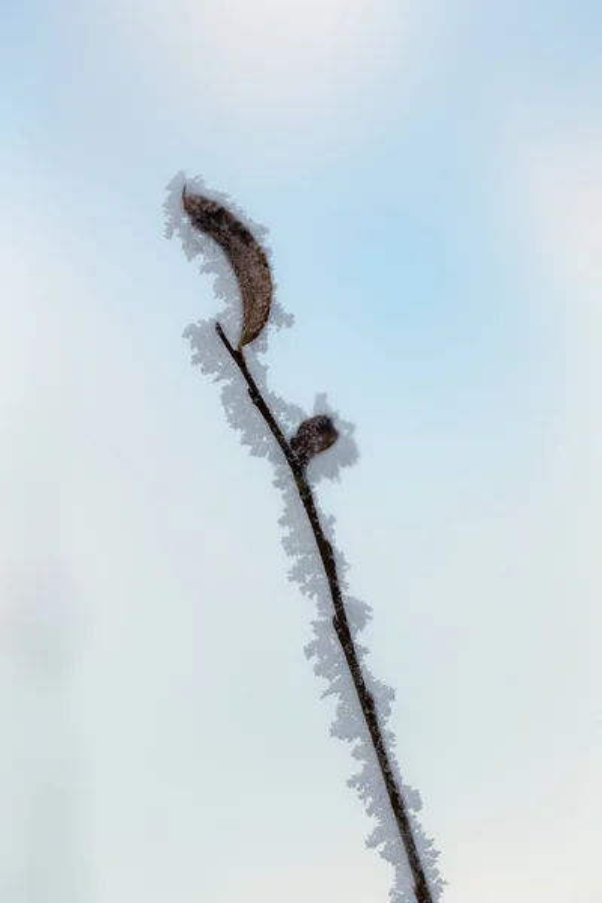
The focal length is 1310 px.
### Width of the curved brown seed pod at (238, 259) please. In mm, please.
6 millimeters

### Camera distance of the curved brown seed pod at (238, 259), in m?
0.219 meters

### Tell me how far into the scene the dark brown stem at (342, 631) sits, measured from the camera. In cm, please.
19.6 centimeters

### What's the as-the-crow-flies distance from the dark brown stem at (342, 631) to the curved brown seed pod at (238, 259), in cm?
6.6 centimeters

